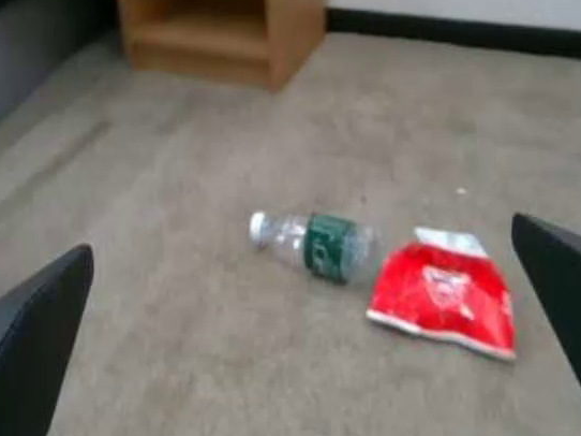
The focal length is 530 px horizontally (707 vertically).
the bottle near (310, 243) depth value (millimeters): 692
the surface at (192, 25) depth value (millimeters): 1250
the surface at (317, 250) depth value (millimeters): 688
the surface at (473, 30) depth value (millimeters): 1222
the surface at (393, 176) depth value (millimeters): 878
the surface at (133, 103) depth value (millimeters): 1120
